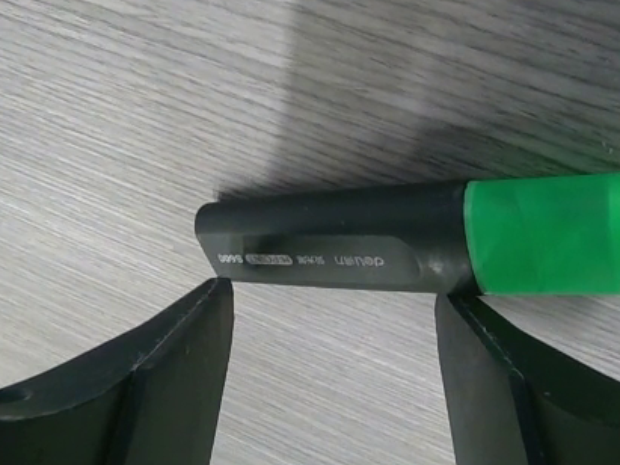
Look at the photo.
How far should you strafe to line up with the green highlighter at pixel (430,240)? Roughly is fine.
right 2 cm

